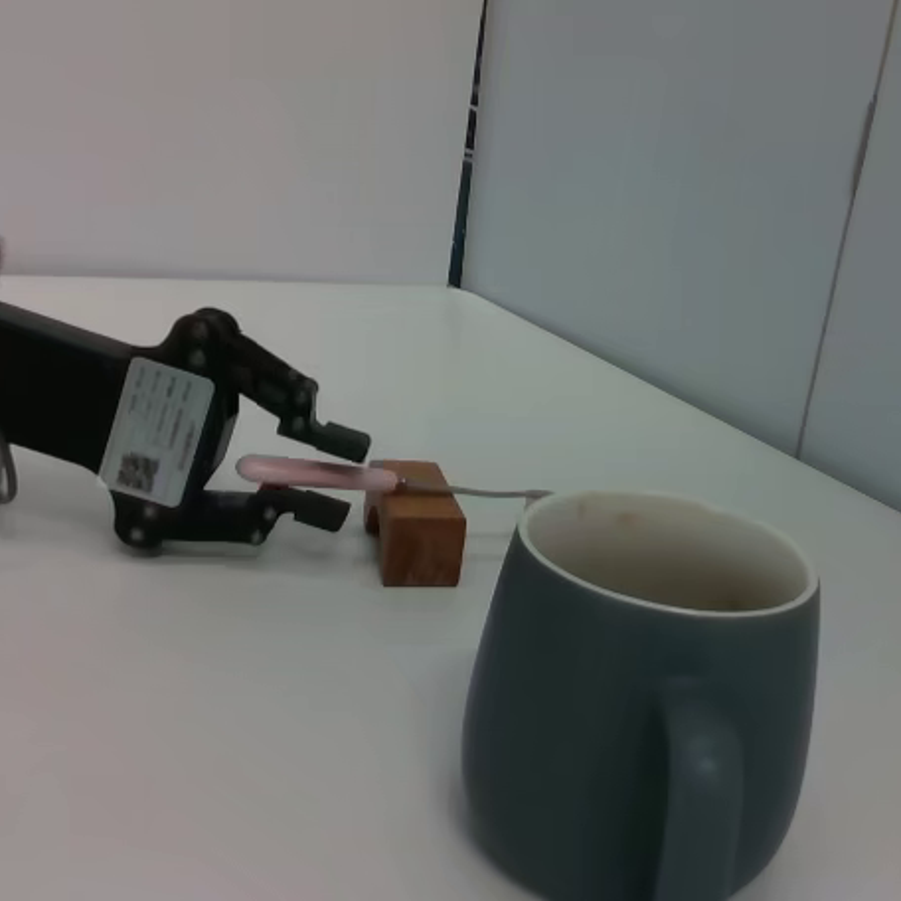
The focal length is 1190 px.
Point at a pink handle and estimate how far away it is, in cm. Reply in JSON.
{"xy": [281, 471], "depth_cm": 45.0}
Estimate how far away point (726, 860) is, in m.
0.257
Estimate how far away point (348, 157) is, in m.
0.899
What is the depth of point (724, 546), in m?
0.341
